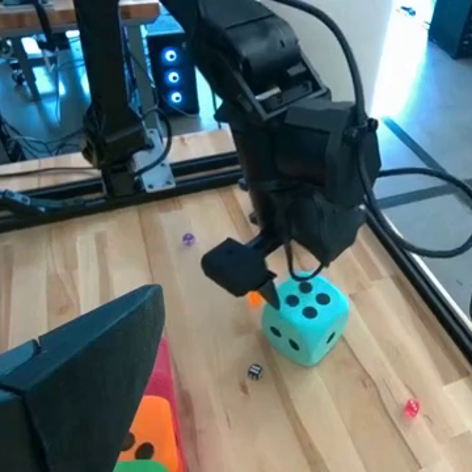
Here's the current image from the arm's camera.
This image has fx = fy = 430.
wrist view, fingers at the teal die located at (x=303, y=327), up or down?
Down.
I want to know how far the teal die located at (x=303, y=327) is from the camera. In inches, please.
18.6 inches.
